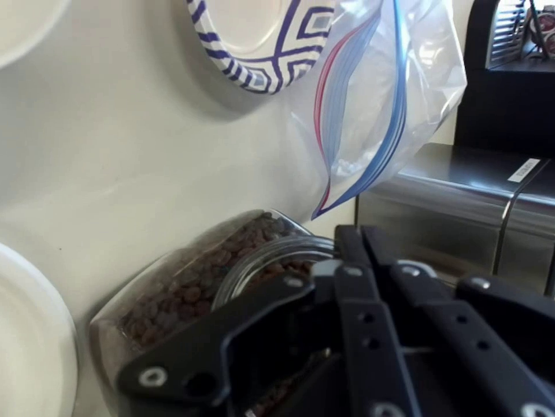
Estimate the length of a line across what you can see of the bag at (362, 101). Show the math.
Real size ≈ 16.3 cm
Opposite edges: (289, 116), (466, 81)
Size in the image = √((466 - 289)² + (116 - 81)²) = 180 px
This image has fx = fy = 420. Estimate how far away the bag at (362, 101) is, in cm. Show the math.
Distance from the camera = focal length × real size / size in the image = 420 × 16.3 / 180 = 38.0 cm
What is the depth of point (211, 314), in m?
0.106
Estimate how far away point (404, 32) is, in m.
0.364
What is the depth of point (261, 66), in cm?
32.3
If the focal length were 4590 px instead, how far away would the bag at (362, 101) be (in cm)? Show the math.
Distance from the camera = focal length × real size / size in the image = 4590 × 16.3 / 180 = 415.6 cm
